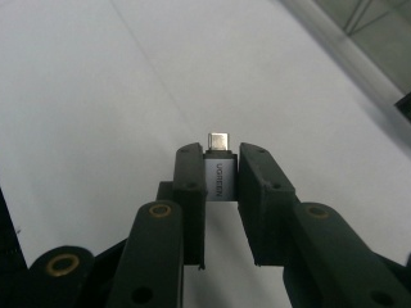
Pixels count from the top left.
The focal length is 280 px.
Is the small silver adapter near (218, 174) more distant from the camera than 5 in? no
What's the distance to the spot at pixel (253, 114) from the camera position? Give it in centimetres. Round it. About 15 cm from the camera.
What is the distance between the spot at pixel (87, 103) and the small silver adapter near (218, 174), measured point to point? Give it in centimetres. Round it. My estimate is 10 cm.
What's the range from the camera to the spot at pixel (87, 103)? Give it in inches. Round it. Somewhere near 6 in.
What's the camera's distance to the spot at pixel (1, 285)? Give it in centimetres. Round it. 14 cm or so.
